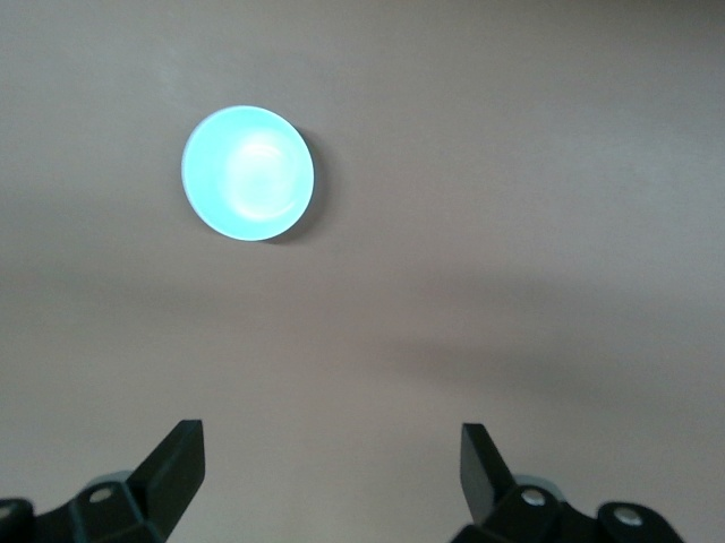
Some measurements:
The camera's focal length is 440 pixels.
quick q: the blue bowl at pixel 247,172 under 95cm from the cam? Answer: Yes
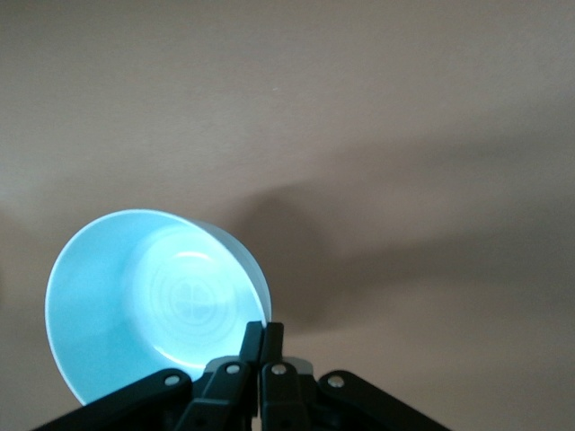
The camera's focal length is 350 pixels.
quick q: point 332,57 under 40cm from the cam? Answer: Yes
